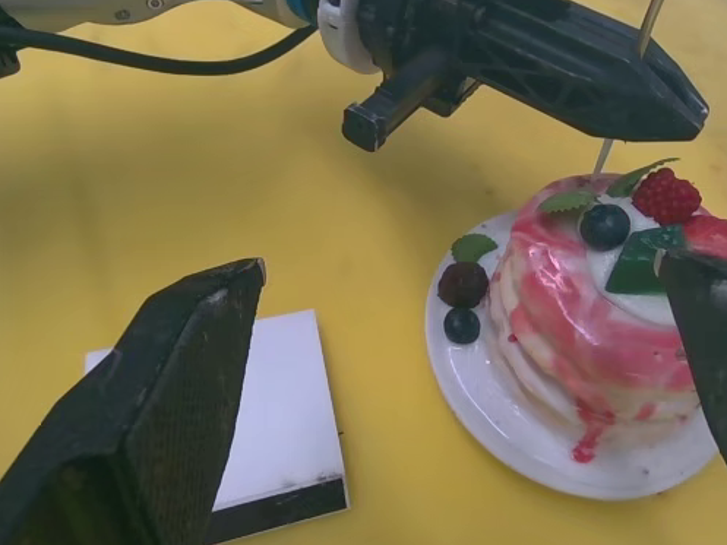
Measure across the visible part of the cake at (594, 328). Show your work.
Physical span ≈ 8.9 cm
Endpoints: (533, 404), (699, 198)
Span in pixels = √((699 − 533)² + (404 − 198)²) = 265 px
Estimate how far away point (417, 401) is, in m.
0.221
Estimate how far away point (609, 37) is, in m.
0.175
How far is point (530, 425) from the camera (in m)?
0.206
